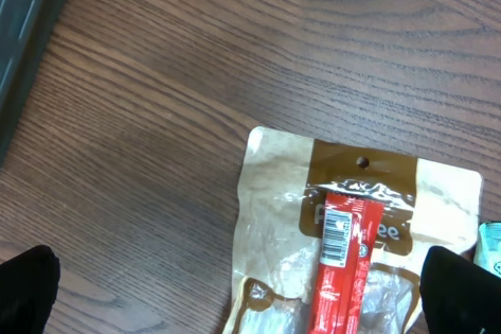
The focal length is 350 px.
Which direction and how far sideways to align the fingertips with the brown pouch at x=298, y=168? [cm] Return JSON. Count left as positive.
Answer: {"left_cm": -4}
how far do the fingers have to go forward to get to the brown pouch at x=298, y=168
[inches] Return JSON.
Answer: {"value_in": 5}
